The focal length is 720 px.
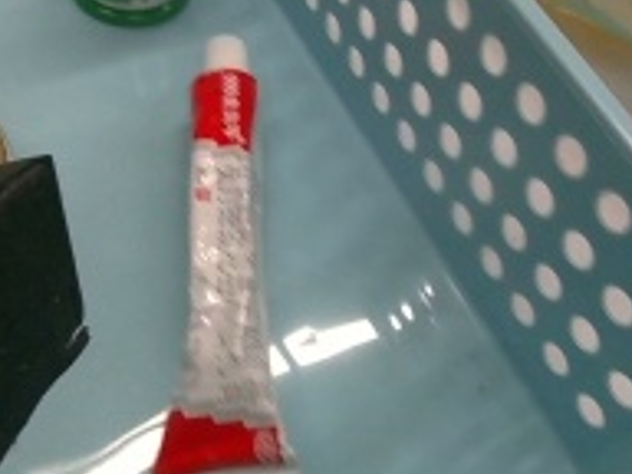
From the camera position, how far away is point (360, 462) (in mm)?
176

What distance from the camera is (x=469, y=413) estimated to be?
0.185 metres

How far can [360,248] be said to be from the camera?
0.678 feet

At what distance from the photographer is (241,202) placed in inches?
7.29

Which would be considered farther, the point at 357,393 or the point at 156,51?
the point at 156,51

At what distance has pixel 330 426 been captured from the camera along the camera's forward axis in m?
0.180

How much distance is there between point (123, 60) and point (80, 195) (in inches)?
2.00

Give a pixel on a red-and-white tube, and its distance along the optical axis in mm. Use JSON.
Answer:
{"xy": [218, 284], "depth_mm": 173}

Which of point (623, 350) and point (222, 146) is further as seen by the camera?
point (222, 146)

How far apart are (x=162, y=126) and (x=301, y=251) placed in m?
0.059

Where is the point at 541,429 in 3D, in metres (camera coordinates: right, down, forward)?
(0.060, 0.051, 0.183)

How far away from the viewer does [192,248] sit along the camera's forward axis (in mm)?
179

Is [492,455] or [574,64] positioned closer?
[574,64]

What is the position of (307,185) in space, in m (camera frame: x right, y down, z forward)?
(-0.002, -0.015, 0.215)

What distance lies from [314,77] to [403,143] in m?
0.048

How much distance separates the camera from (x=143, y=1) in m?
0.232

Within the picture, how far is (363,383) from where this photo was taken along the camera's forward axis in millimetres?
187

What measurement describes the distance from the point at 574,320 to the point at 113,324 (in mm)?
115
